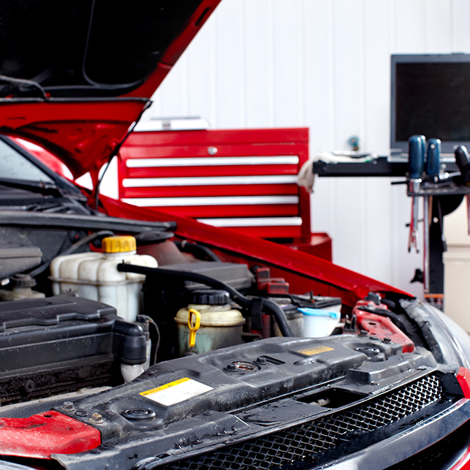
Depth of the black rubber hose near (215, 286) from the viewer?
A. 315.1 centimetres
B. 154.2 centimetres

B

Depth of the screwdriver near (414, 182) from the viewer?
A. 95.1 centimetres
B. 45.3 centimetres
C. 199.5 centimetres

C

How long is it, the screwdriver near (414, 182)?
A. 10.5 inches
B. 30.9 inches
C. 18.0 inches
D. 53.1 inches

A

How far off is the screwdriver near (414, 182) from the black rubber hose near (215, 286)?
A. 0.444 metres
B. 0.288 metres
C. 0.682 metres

C

